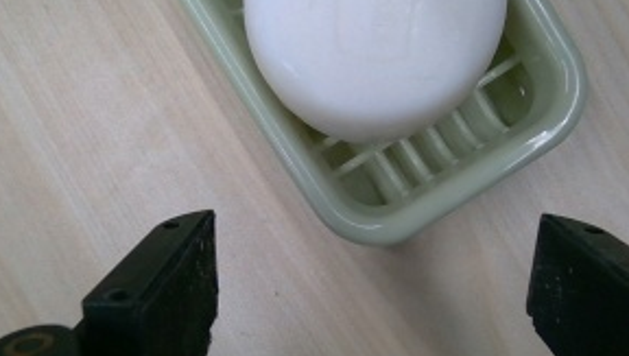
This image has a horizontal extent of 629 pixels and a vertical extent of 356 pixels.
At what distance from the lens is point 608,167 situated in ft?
0.52

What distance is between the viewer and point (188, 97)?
0.17m

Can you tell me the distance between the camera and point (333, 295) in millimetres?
167

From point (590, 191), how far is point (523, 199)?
2.3 cm

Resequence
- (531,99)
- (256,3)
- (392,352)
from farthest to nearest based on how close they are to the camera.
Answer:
(392,352) > (531,99) > (256,3)

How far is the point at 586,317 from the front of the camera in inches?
3.08

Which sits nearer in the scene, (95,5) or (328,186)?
(328,186)

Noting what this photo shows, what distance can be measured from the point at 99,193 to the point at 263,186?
2.39 inches

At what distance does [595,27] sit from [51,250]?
207 mm

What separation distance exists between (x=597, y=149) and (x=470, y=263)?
0.06m

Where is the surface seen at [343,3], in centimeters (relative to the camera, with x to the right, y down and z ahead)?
(0.7, -4.0, 11.2)

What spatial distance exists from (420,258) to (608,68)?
0.09 meters

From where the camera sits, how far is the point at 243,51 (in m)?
0.14

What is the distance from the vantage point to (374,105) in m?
0.11

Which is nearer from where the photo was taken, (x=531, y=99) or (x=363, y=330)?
(x=531, y=99)

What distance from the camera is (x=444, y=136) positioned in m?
0.15

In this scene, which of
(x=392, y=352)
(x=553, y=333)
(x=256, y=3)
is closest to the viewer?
(x=553, y=333)

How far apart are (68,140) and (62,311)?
6.3 centimetres

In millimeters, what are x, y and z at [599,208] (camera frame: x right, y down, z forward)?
(97, 10, 158)

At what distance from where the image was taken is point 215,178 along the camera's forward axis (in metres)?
0.17

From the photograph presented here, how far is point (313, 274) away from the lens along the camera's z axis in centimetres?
16.7

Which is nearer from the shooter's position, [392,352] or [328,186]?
[328,186]

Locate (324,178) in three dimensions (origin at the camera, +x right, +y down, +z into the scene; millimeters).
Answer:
(3, 0, 136)
